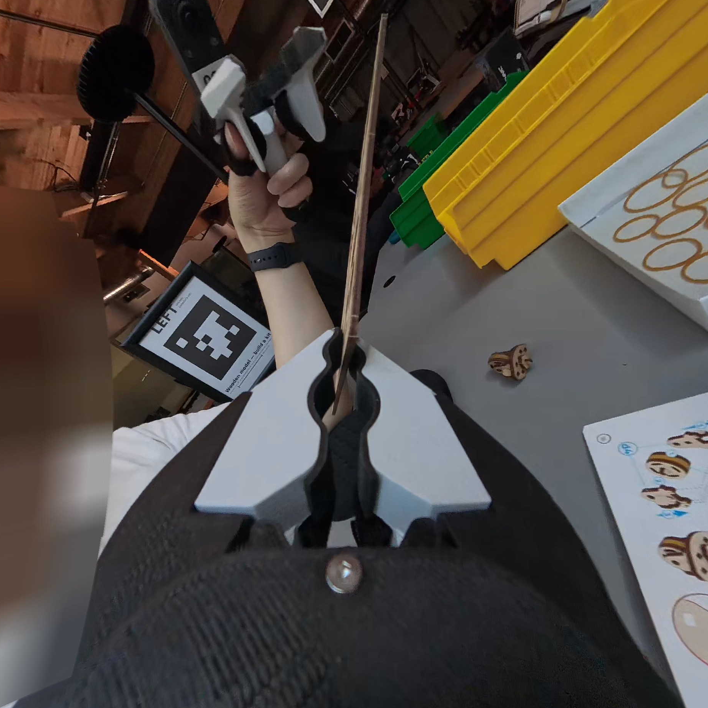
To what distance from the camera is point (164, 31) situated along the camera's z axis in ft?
0.85

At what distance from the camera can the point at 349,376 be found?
42.7 cm

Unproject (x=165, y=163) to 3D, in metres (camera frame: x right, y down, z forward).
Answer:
(-2.850, -2.841, 4.598)

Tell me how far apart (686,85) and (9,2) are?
412.4 cm

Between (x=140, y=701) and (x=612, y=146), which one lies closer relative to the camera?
(x=140, y=701)

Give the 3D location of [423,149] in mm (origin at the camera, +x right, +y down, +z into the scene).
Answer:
(278, -828, 1272)

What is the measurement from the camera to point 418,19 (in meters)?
4.63

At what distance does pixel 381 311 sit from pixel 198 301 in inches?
17.45

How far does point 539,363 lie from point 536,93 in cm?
39.7

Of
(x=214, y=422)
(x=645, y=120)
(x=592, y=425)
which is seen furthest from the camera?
(x=645, y=120)

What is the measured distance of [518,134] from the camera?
1.419 ft

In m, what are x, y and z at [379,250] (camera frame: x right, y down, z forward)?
(0.075, -0.317, 0.951)

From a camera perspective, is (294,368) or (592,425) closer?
(294,368)

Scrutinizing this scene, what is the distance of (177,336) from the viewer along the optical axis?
0.71 m

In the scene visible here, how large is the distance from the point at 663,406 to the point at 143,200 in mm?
6428

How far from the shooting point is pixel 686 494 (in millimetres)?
136

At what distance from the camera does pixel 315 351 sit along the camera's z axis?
0.12 m

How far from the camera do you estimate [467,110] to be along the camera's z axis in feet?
3.67

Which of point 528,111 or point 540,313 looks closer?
point 540,313

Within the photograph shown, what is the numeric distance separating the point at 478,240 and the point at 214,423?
0.33m

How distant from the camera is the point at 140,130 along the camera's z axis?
425.5 centimetres

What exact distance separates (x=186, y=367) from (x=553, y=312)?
737mm

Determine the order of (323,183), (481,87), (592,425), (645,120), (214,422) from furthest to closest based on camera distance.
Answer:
1. (481,87)
2. (323,183)
3. (645,120)
4. (592,425)
5. (214,422)
